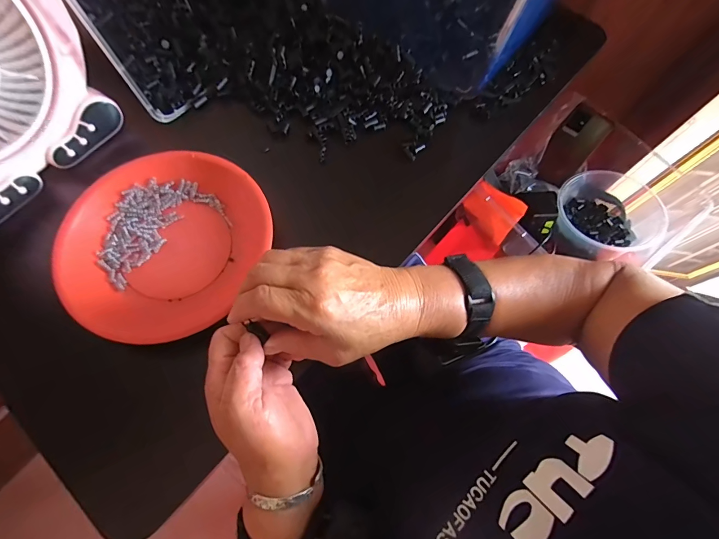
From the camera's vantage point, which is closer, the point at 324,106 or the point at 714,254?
the point at 324,106

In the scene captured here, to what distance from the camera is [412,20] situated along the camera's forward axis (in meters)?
0.459

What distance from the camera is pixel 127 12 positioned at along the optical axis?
1.346 ft

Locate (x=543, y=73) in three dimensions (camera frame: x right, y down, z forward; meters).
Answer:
(0.235, -0.251, 0.457)

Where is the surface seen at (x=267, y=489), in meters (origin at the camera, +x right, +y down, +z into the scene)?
(-0.061, 0.147, 0.239)

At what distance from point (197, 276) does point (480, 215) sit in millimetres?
469

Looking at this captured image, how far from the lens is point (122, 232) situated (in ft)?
1.191

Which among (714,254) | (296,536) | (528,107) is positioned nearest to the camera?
(296,536)

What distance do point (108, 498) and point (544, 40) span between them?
74.5 centimetres

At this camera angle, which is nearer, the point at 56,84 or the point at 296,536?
the point at 296,536

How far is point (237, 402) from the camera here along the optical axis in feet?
0.761

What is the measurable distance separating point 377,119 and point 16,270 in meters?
0.421

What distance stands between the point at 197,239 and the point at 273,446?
226mm

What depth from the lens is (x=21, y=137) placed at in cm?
35.1

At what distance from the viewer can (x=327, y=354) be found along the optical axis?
26.2cm

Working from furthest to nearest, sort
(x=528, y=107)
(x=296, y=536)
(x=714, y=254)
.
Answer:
(x=714, y=254), (x=528, y=107), (x=296, y=536)

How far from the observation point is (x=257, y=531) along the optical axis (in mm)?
239

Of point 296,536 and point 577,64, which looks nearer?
point 296,536

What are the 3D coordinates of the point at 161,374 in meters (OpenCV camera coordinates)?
(-0.254, 0.135, 0.461)

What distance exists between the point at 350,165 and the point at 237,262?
0.179 m

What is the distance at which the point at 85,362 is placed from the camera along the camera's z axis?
394 mm

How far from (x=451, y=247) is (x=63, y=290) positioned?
0.622 meters

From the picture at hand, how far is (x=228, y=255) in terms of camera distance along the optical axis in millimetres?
363
